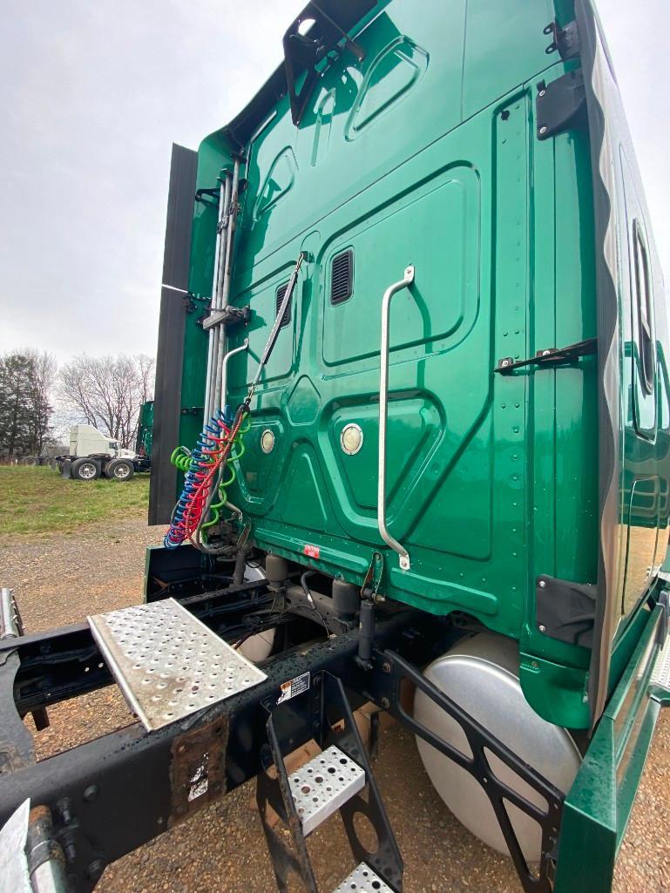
If I'm looking through this camera, how far away is pixel x=499, y=291? Answer: 2.48 metres.
So is pixel x=199, y=744 further from the camera than 1 metre, would you say? Return a boolean. Answer: True
What's the z-distance of the metal deck plate at x=169, y=661 from the camera? Answer: 2.59 metres.
How much distance separates the camera from pixel x=494, y=436? Answer: 2.45 metres.
How far would I have to move to get from pixel x=199, y=744 to the metal deck plate at x=169, y=661 in a straight line? Answer: 0.54 metres.
Is the separation between pixel x=524, y=273 and the camera under 1 metre? Return a boolean. Answer: False
